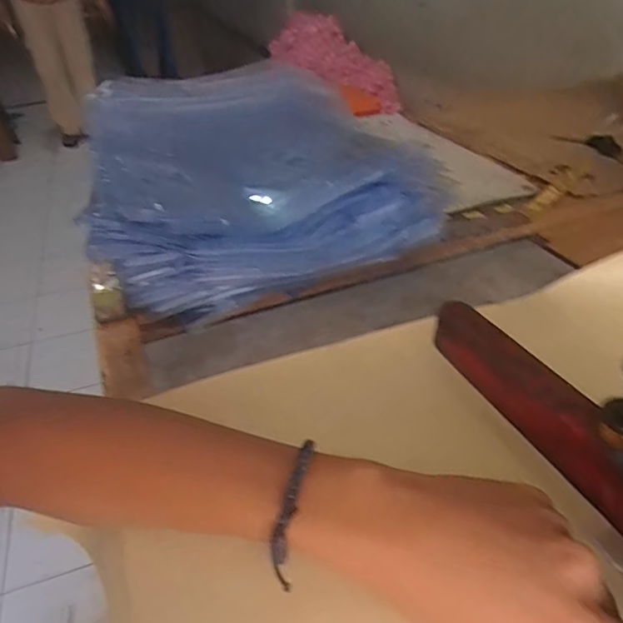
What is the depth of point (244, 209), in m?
0.472
